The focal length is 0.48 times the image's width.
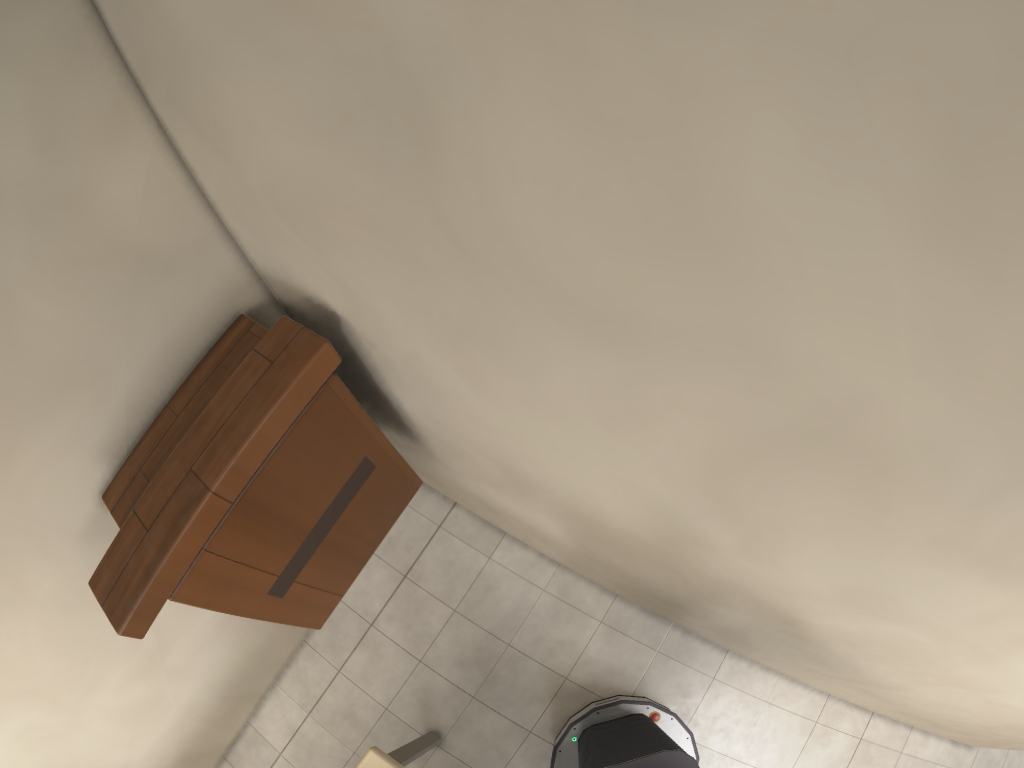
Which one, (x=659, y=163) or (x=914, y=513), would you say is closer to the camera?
(x=659, y=163)

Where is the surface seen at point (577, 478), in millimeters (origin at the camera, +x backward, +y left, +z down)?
(-1005, -136, 196)

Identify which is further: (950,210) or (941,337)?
(941,337)

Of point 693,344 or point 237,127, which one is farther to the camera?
point 237,127

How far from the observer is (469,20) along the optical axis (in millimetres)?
294

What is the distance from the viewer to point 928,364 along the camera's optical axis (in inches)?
11.57

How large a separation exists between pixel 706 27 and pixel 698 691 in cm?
233.3

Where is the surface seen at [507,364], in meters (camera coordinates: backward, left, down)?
(-0.747, 0.007, -0.030)

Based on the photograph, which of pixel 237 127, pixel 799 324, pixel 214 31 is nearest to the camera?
pixel 799 324

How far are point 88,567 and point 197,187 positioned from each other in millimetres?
1040

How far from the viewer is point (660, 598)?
5.320 feet

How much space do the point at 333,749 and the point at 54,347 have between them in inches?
83.38

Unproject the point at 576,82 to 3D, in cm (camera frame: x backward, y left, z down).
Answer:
(-30.0, -4.5, -21.2)

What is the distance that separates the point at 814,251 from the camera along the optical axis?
11.71 inches

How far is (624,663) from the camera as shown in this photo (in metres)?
1.90

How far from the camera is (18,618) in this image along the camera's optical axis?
28.13 inches

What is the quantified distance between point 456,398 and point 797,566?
0.75m

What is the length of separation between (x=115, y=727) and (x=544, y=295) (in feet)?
6.89

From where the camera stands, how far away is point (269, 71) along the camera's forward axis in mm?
452

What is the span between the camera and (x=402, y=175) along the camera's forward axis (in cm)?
50.1

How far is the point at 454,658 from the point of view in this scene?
199.9cm

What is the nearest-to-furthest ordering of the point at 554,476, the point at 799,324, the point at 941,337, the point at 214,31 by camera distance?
the point at 941,337
the point at 799,324
the point at 214,31
the point at 554,476

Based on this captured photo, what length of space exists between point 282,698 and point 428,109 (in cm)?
261.3
